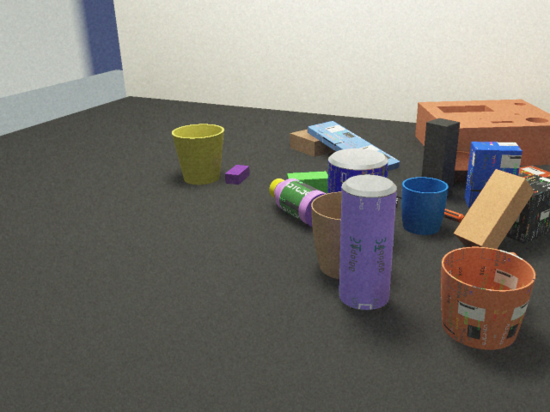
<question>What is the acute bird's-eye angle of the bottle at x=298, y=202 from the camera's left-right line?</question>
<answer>57°</answer>
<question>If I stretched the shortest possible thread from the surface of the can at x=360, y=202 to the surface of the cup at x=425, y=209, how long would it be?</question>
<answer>14.6 cm</answer>
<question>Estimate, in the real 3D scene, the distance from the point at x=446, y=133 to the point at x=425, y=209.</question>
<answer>14.2 cm</answer>
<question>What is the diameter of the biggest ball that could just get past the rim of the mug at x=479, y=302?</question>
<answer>7.9 cm</answer>
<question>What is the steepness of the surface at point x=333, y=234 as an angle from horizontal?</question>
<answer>86°</answer>
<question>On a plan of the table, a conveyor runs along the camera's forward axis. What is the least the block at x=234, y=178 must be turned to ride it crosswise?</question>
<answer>70°</answer>
